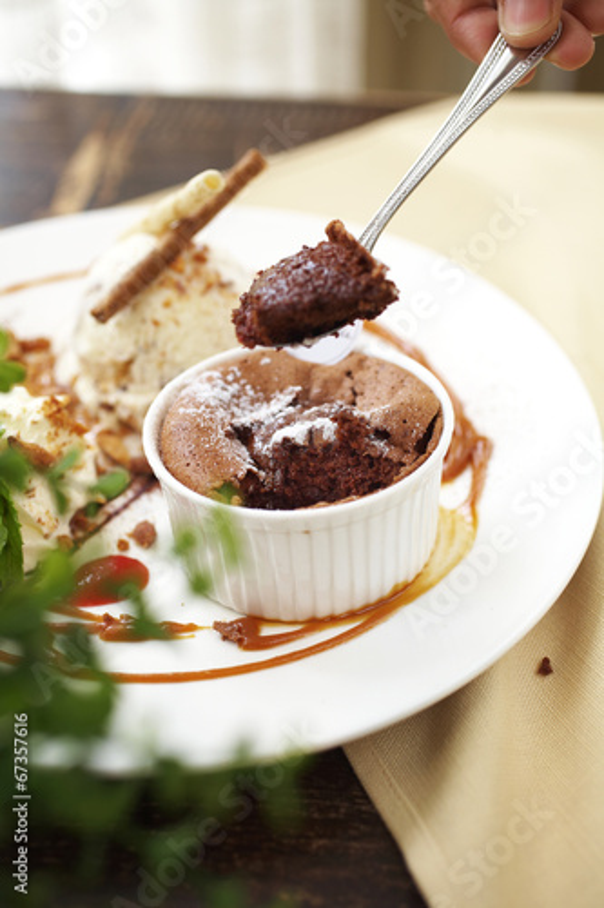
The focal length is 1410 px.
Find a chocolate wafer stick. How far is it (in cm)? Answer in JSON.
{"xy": [178, 238], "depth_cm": 47.6}
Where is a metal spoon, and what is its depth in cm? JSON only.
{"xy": [443, 140], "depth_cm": 39.7}
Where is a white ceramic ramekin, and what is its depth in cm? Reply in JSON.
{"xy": [311, 536], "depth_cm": 37.1}
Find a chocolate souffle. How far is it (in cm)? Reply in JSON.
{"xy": [298, 431], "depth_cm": 38.7}
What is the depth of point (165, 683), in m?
0.36
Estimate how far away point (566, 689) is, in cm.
35.9
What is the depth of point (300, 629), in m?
0.38
